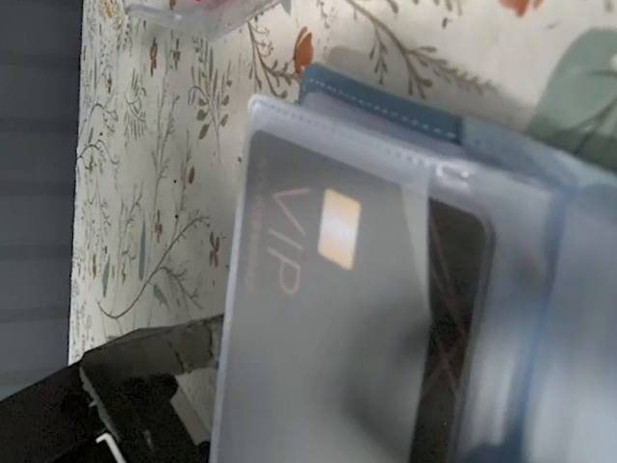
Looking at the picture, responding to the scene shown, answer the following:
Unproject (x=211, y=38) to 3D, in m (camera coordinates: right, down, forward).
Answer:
(-0.036, -0.067, 0.235)

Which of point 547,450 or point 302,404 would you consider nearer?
point 547,450

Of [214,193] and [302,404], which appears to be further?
[214,193]

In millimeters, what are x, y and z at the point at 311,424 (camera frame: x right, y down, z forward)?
(1, 31, 120)

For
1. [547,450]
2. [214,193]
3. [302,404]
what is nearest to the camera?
[547,450]

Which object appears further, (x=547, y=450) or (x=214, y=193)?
(x=214, y=193)

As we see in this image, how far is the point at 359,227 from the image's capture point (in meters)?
0.106

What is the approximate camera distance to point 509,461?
0.088 meters

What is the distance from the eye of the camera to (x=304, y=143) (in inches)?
4.45

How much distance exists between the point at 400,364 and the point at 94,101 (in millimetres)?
450

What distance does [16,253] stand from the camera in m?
0.629

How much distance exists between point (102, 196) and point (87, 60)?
14.0 centimetres

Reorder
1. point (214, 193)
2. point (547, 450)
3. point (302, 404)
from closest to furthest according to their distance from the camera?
point (547, 450), point (302, 404), point (214, 193)

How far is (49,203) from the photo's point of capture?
0.633 meters

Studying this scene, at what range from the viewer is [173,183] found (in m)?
0.281

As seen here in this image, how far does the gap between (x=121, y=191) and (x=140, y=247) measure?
0.063 m

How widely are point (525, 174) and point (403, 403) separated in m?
0.038

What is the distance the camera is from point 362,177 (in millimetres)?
105

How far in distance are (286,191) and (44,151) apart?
1.857ft

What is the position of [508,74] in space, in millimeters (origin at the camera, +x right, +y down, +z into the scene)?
(31, -23, 98)

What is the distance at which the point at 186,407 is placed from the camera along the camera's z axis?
197mm

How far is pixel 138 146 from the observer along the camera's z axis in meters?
0.349
